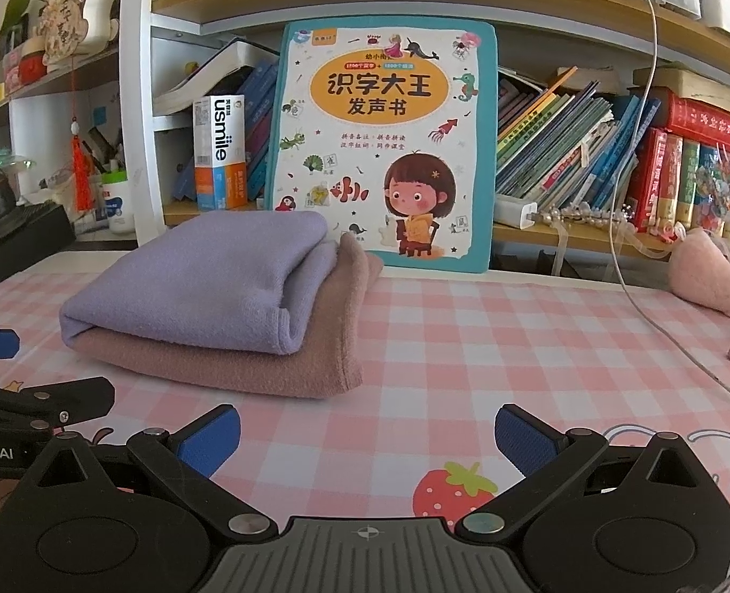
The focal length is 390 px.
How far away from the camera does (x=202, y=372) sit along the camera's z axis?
21.1cm

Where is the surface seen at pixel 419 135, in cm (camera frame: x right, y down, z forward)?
(5.5, -16.4, 38.2)

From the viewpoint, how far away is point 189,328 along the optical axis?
0.651ft

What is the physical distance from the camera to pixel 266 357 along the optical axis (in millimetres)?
204

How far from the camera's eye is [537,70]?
463 mm

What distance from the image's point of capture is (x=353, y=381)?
0.20 metres

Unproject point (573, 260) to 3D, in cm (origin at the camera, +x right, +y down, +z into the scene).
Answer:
(23.3, -4.1, 40.3)

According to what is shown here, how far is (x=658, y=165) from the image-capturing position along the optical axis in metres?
0.39

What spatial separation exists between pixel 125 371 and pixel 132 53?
0.39 m

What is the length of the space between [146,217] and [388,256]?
1.020 feet

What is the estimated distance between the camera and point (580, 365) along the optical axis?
0.24 m

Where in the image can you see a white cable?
[625,290]

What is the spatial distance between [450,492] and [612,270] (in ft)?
1.17

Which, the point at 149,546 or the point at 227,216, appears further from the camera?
the point at 227,216

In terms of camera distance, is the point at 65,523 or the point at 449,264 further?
the point at 449,264

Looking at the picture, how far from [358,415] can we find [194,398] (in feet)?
0.32

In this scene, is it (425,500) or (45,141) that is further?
(45,141)

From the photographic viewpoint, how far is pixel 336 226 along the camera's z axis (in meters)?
0.41
